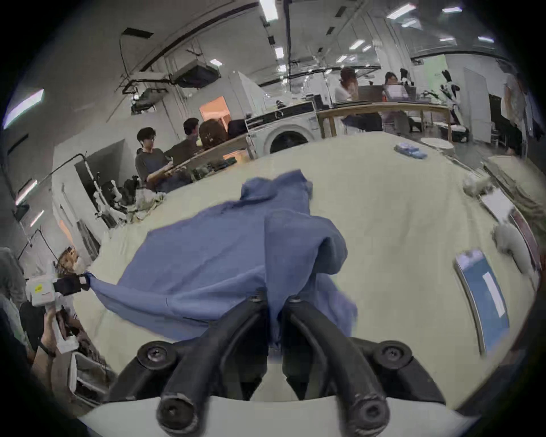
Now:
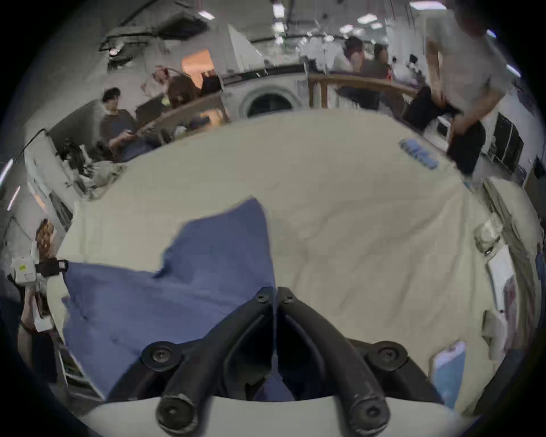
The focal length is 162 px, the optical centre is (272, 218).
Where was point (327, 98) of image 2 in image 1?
[335, 127]
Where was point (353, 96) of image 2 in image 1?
[358, 123]
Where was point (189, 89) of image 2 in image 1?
[219, 132]
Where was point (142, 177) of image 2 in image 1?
[189, 200]
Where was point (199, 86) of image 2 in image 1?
[226, 129]
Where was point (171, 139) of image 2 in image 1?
[201, 177]
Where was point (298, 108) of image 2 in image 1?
[312, 140]
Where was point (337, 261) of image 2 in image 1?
[358, 212]
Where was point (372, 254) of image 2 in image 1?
[380, 206]
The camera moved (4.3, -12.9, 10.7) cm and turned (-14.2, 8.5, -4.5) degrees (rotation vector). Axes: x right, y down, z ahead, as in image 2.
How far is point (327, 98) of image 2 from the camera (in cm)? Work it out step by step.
In image 1: (335, 127)
Lens distortion: too large to triangulate
Depth ~ 92.6 cm
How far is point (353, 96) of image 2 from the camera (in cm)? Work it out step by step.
In image 1: (358, 123)
Lens distortion: too large to triangulate
Depth ~ 141.3 cm
